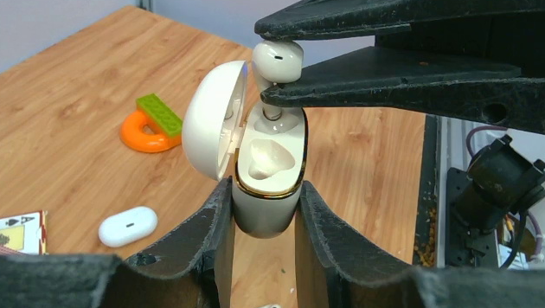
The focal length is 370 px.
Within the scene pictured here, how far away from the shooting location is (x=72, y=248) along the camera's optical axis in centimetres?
42.8

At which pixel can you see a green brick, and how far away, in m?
(160,114), 0.566 m

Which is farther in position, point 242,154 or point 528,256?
point 528,256

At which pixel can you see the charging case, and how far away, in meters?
[267, 166], 0.117 meters

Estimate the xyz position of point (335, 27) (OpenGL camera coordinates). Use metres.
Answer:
(0.020, 0.040, -0.117)

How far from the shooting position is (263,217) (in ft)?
0.38

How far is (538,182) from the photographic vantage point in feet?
1.53

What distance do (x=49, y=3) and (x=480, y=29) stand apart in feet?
2.42

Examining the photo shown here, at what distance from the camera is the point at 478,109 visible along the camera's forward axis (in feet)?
0.44

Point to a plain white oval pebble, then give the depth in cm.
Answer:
(128, 227), 43.7 cm

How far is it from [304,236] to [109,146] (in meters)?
0.51

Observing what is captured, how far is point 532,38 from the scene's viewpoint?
12.6cm

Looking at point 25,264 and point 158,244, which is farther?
point 158,244

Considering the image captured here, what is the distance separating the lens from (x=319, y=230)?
9.5 cm

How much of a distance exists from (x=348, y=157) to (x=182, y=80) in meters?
0.33

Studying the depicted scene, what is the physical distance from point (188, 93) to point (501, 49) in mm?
585

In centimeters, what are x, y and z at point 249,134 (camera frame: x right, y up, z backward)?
(-0.8, 0.7, -12.5)

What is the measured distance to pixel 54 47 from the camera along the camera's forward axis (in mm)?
687

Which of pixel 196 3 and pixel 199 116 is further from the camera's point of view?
pixel 196 3

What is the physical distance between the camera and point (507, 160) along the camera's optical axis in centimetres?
47.1
